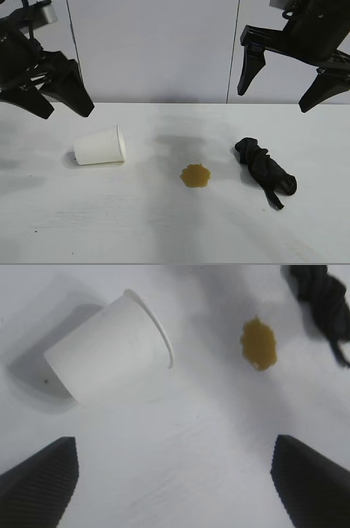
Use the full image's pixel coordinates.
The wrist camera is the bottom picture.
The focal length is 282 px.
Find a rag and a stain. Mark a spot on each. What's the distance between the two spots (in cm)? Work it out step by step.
Rag: at (322, 292), depth ≈ 29.3 cm
Stain: at (259, 343), depth ≈ 28.9 cm
Offset in the image plane ≈ 8.4 cm
Depth offset = 29.3 - 28.9 = 0.4 cm
Distance = √(offset in the image plane² + depth offset²) = √(8.4² + 0.4²) = 8.4 cm
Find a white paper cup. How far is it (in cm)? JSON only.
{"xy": [109, 347], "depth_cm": 18.1}
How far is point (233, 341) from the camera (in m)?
0.28
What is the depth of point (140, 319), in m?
0.19
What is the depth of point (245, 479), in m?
0.28
